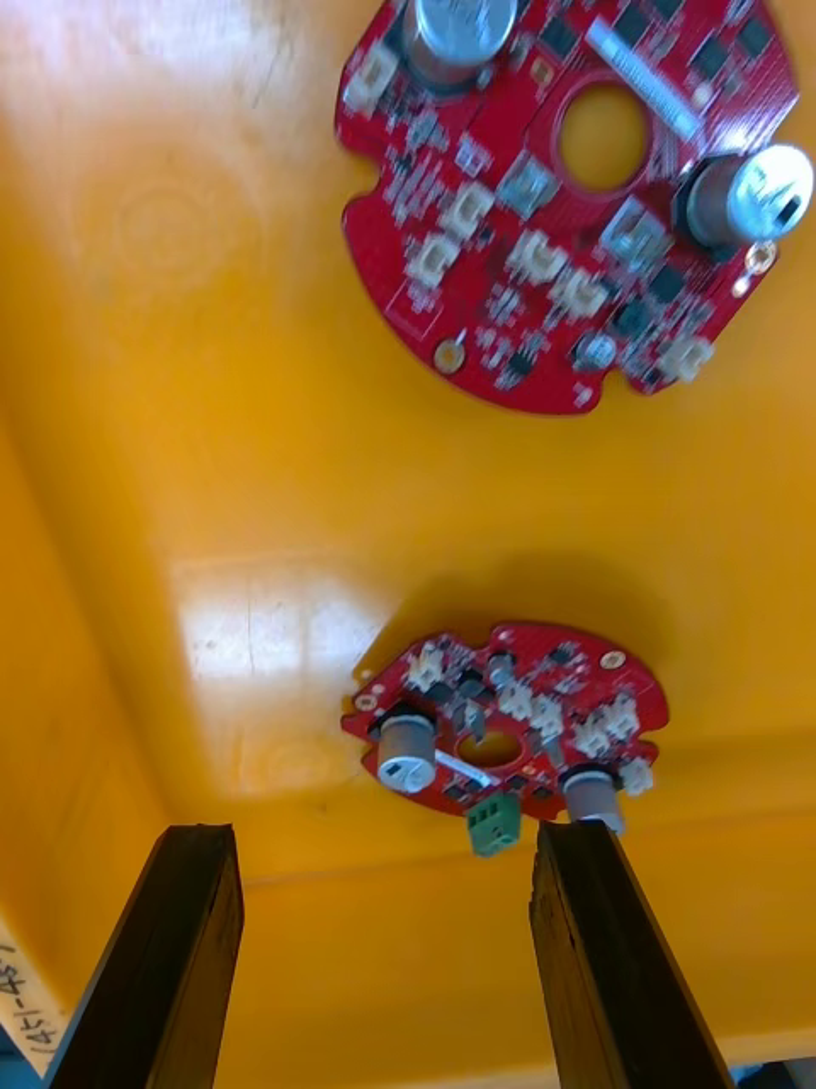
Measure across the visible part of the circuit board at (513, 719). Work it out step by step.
Actual span ≈ 8.9 cm
Endpoints: (356, 710), (659, 728)
Apparent span = sqrt((659 - 356)^2 + (728 - 710)^2) = 304 px
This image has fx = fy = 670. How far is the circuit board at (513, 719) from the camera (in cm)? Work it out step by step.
Depth = focal length * actual span / apparent span = 670 * 8.9 / 304 = 19.6 cm
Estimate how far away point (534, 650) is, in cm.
17.8
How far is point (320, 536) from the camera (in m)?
0.173
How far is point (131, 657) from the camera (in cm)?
18.9
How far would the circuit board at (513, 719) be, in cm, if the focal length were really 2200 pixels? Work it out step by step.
Depth = focal length * actual span / apparent span = 2200 * 8.9 / 304 = 64.4 cm
